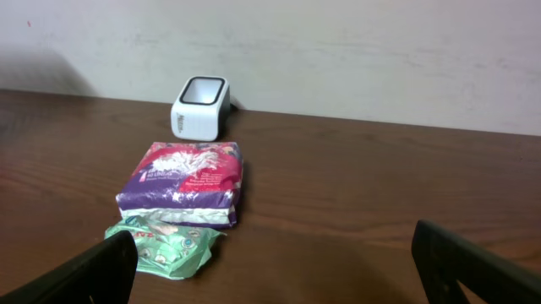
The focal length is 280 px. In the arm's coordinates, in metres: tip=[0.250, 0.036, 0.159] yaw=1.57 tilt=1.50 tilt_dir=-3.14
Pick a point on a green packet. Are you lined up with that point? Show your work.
Green packet: pixel (173, 246)
Where the gripper would land if lowered straight down: below the picture
Gap right in the picture: about -0.087 m
Gap up in the picture: about 0.113 m
Picture right, in the arm's axes = (cos(yaw), sin(yaw)) = (cos(1.57), sin(1.57)) = (0.001, 1.000)
Picture up, in the arm's axes = (-sin(yaw), cos(yaw)) = (-1.000, 0.001)
Move = gap right * picture right + gap up * picture up = -0.087 * (0.001, 1.000) + 0.113 * (-1.000, 0.001) = (-0.113, -0.087) m
New position = tip + move = (0.250, 0.036) + (-0.113, -0.087) = (0.137, -0.051) m
Length of the move = sqrt((-0.113)^2 + (-0.087)^2) = 0.143 m
Lined up (within 0.02 m)? 0.143 >= 0.02, so no
